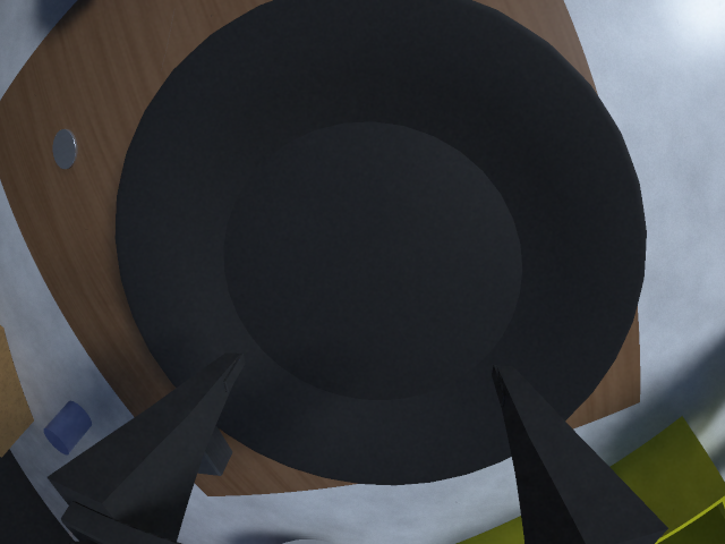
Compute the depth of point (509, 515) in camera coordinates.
About 23.8 centimeters.
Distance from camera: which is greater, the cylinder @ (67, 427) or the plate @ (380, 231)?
The cylinder.
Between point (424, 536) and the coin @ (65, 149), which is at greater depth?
Point (424, 536).
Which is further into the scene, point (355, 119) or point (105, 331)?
Point (105, 331).
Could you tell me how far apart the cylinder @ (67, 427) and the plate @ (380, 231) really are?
About 30.7 centimeters.
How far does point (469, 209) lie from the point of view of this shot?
About 14.8 centimeters.
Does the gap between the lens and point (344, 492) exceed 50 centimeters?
Nope.
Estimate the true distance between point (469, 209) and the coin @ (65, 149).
About 21.7 centimeters.
